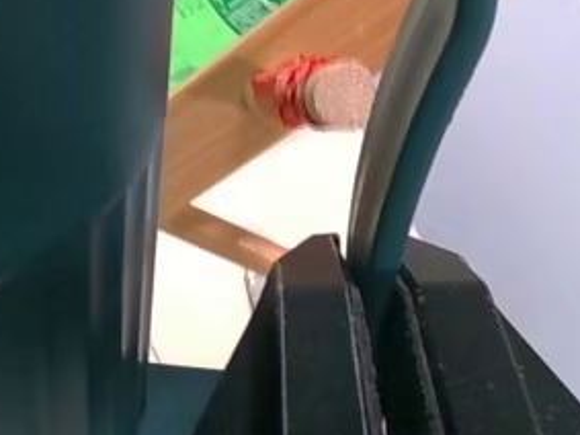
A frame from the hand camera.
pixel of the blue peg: blue peg not found
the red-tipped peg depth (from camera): 178 mm
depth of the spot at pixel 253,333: 75 mm
